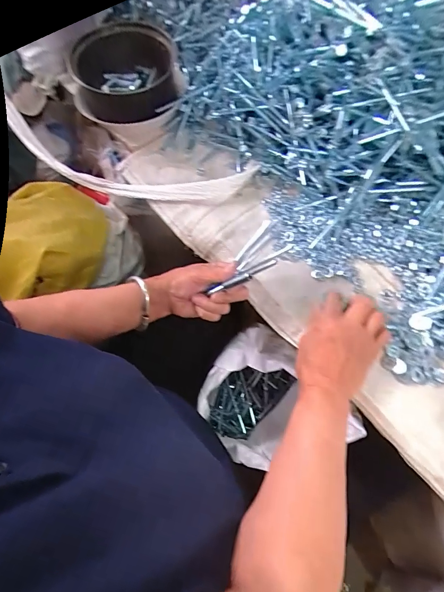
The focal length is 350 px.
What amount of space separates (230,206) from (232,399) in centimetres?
46.3

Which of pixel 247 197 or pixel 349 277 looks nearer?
pixel 349 277

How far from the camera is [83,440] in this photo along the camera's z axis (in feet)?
0.85

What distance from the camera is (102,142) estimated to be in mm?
792

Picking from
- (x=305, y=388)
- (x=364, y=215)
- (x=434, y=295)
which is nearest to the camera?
(x=305, y=388)

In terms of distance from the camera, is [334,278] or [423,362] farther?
[334,278]

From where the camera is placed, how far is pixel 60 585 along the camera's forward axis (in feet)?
0.56

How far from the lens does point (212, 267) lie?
46.2cm

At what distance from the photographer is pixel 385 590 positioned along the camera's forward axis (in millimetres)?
664

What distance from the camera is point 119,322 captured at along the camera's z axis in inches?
18.79

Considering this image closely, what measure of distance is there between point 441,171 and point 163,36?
48.5 cm

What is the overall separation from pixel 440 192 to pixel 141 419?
0.50 meters

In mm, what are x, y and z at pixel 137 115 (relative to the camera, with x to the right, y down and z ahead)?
(-135, -288, 558)

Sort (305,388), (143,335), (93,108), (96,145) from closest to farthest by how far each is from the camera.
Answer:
(305,388), (93,108), (143,335), (96,145)

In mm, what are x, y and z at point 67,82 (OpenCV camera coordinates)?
(-307, -426, 697)

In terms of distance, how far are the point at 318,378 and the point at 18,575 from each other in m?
0.32

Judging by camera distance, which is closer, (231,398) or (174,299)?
(174,299)

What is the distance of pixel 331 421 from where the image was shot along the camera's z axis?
36.4 cm

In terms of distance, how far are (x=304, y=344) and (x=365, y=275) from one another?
150mm

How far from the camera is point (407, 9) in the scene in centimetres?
40.5

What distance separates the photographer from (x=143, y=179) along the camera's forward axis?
595 mm

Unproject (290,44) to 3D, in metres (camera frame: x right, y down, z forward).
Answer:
(0.093, -0.341, 0.475)

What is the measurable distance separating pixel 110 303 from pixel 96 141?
1.679 ft
